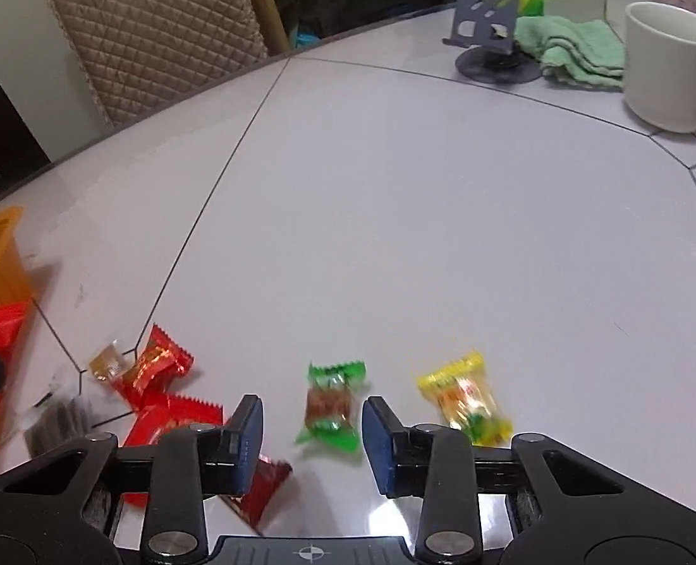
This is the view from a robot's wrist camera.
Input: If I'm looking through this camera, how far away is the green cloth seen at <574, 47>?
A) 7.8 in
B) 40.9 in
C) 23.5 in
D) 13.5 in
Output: D)
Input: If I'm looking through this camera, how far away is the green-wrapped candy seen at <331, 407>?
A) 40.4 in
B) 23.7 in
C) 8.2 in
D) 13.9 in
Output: C)
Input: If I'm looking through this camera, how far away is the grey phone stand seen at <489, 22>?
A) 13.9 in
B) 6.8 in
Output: A)
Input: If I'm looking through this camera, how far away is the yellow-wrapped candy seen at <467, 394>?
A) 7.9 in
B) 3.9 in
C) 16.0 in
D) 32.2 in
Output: A)
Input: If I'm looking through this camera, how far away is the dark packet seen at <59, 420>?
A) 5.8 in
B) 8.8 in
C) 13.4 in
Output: B)
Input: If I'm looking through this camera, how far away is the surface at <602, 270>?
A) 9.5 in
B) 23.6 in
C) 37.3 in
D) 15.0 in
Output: A)
